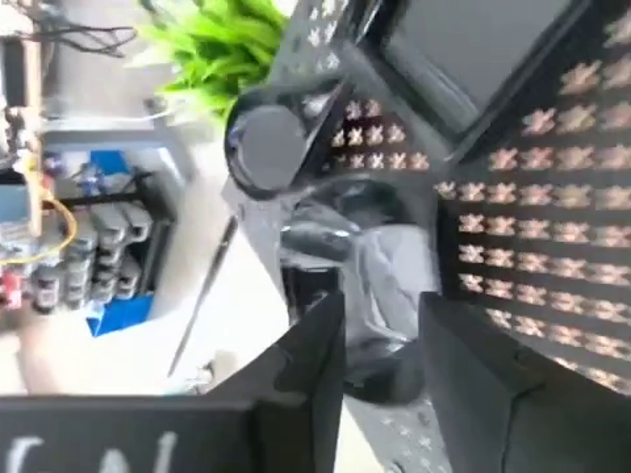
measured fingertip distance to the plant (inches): 9.0
